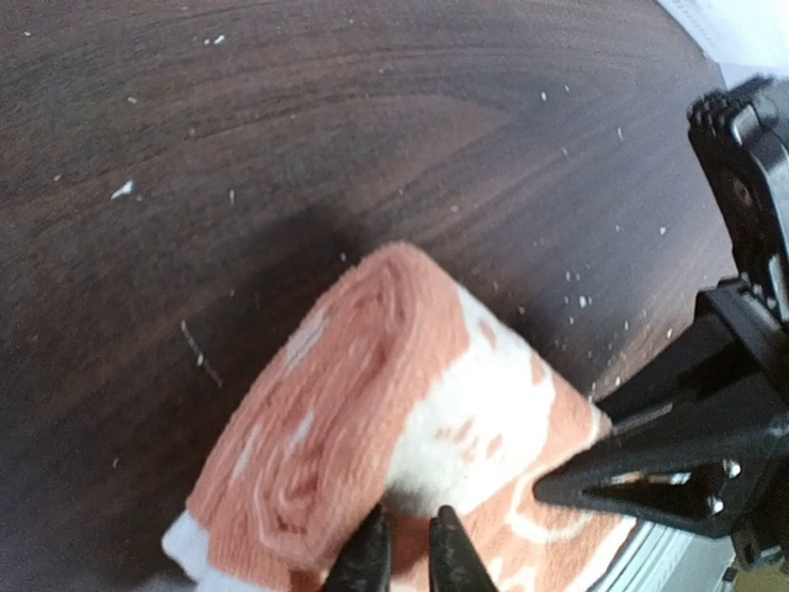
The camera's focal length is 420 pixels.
Self-check: in my camera frame, up or down to aim at the towel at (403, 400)? Return JSON.
Answer: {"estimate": "up"}
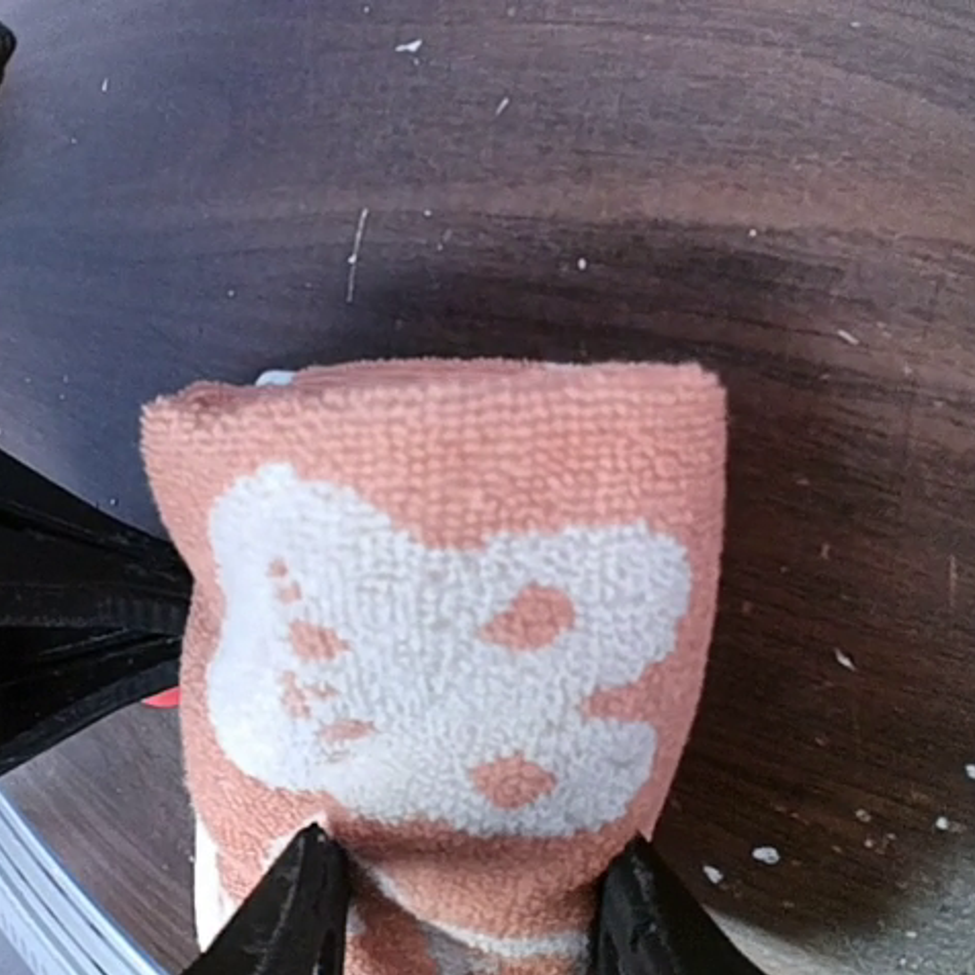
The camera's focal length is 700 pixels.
Self-check: in my camera frame, up or down to aim at the orange towel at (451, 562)? Return JSON.
Answer: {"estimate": "up"}
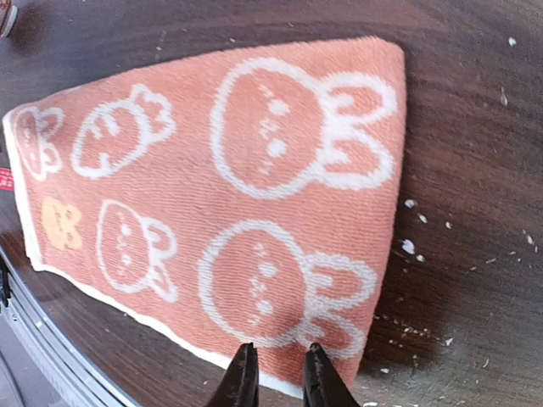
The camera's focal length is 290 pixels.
Self-check: in my camera frame, up or down to aim at the orange towel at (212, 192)? Return JSON.
Answer: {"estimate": "up"}
